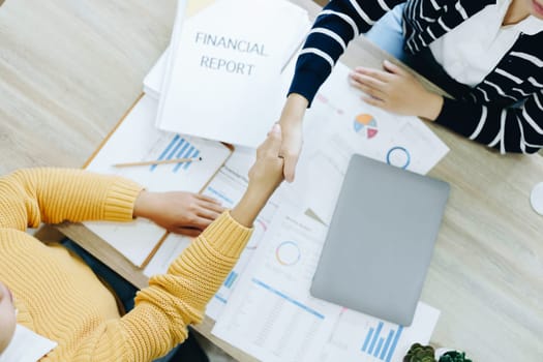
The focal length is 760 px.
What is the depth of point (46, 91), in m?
1.545
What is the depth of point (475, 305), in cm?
153.6
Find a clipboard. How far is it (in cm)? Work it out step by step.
Position in the image: (151, 177)
Edges: (122, 253), (157, 102)
Apparent span = √((157 − 122)² + (253 − 102)²) = 155 px
Physical span ≈ 31.7 cm
Distance = focal length × physical span ÷ apparent span = 760 × 31.7 ÷ 155 = 155.4 cm
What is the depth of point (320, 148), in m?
1.574
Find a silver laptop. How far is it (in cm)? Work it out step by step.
Position in the image: (381, 240)
Edges: (360, 310), (399, 170)
Apparent span = √((399 − 360)² + (310 − 170)²) = 145 px
Physical span ≈ 29.4 cm
Distance = focal length × physical span ÷ apparent span = 760 × 29.4 ÷ 145 = 154.1 cm
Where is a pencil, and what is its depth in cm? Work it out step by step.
Position in the image: (158, 161)
Edges: (114, 166), (201, 158)
Apparent span = √((201 − 114)² + (166 − 158)²) = 87 px
Physical span ≈ 17.8 cm
Distance = focal length × physical span ÷ apparent span = 760 × 17.8 ÷ 87 = 155.5 cm
